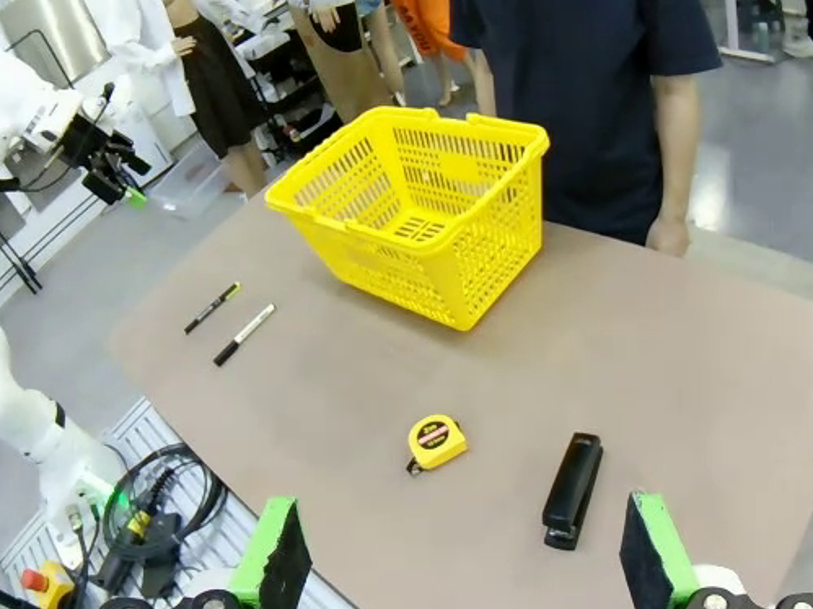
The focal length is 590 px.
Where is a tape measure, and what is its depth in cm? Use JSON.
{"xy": [437, 440], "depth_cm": 66.7}
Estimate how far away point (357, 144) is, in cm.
90.7
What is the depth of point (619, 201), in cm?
96.6
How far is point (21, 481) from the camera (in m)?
2.131
